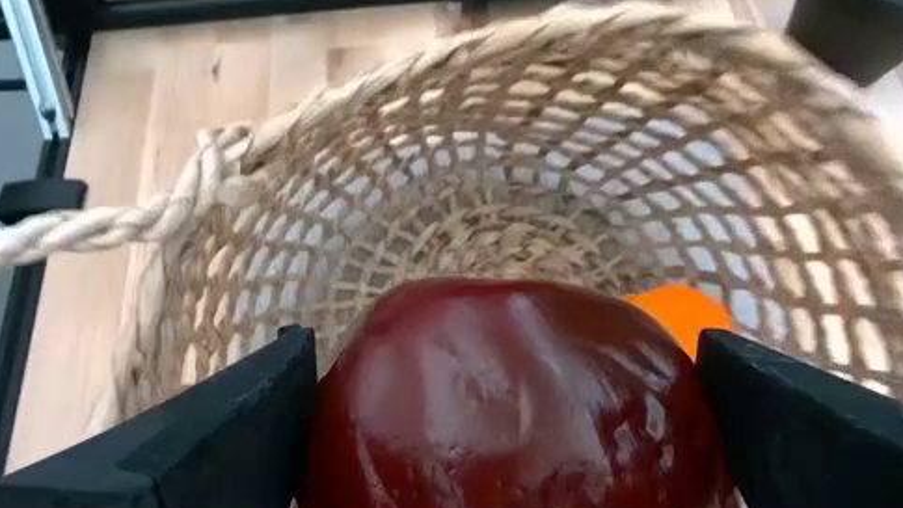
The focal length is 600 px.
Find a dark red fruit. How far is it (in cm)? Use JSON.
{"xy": [518, 421], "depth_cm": 8.5}
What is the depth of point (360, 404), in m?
0.089
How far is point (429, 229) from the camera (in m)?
0.410
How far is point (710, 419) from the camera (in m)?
0.097
